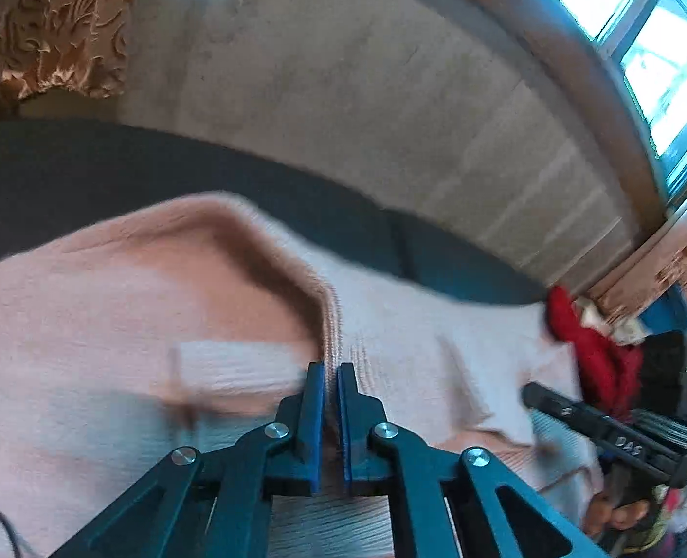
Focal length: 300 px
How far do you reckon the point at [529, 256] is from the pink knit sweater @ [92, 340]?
0.957m
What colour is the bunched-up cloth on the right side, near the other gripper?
Red
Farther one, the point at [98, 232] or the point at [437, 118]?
The point at [437, 118]
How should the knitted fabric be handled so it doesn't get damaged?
Grip it gently and lift it slowly so the knit doesn't stretch or snag.
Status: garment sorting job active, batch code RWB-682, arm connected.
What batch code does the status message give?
RWB-682
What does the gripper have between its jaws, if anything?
It is pinching a raised fold of pale pinkish knitted fabric.
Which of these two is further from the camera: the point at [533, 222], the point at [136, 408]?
The point at [533, 222]
